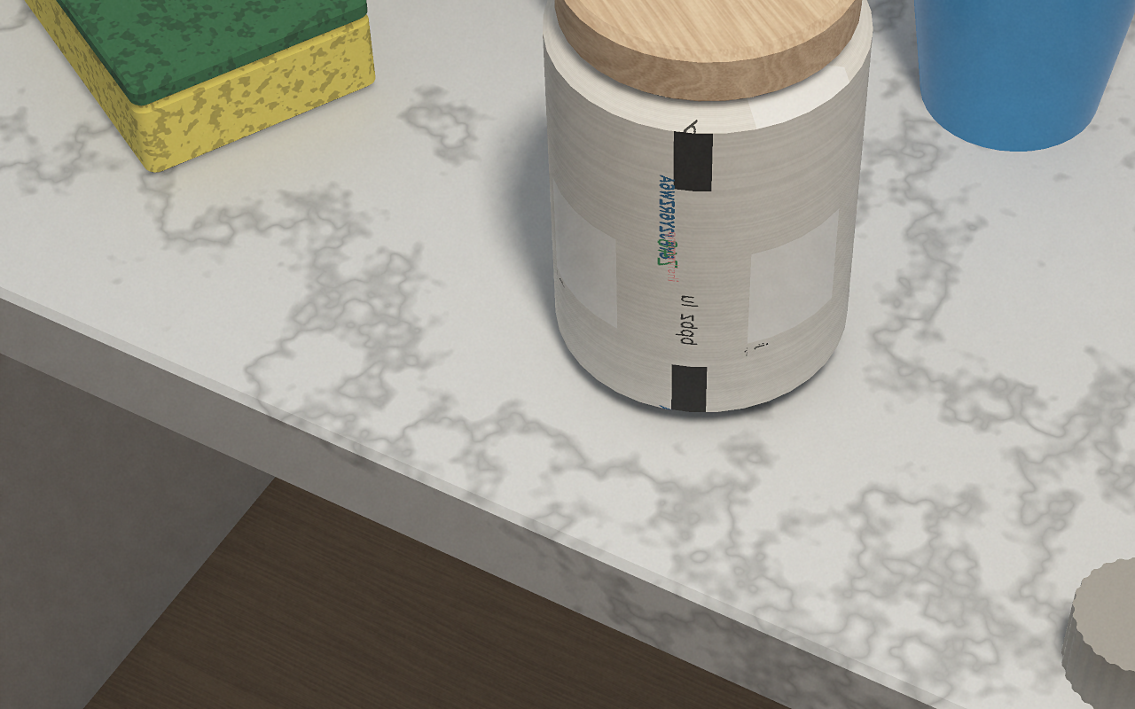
Estimate, in the real 3D scene, the distance from the spot at (856, 145) to the spot at (498, 419).
[a] 34mm
[b] 63mm
[c] 117mm
[c]
In three-dimensional space, how far apart are the spot at (821, 54) and the spot at (329, 149)?
[a] 113mm
[b] 194mm
[b]
Need the farther of the spot at (856, 145) and the spot at (857, 237) from the camera.
[a] the spot at (857, 237)
[b] the spot at (856, 145)
[a]
Which of these two is further from the camera: the spot at (821, 54), the spot at (865, 143)?
[a] the spot at (821, 54)
[b] the spot at (865, 143)
[b]
How much distance separates the camera from the spot at (498, 419)?
[a] 182mm
[b] 328mm
[c] 101mm
[d] 591mm
[d]
